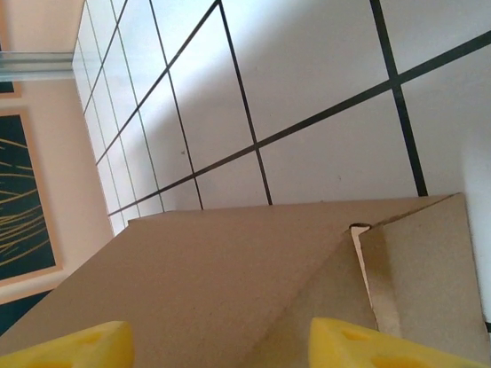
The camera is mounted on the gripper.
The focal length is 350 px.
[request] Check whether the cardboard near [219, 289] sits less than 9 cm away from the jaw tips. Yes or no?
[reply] Yes.
